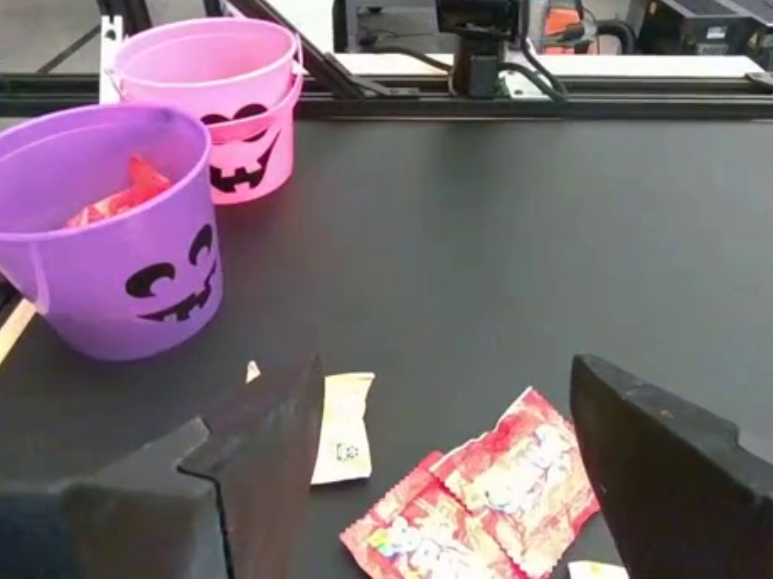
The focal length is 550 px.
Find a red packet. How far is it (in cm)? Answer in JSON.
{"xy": [512, 472], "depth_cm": 28.1}
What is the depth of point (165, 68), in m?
0.472
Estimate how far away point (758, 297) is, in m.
0.388
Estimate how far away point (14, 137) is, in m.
0.337
